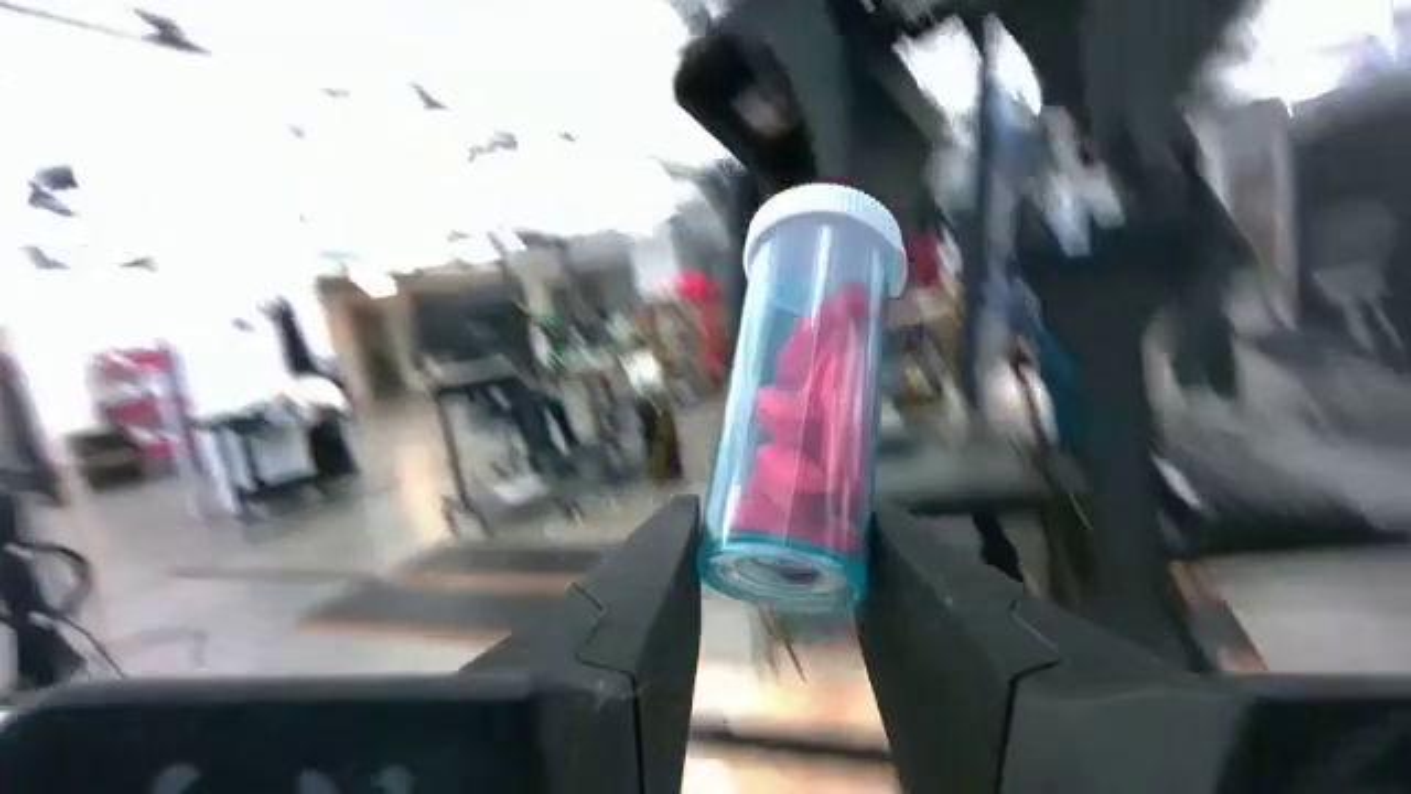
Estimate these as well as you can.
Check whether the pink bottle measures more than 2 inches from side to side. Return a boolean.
False
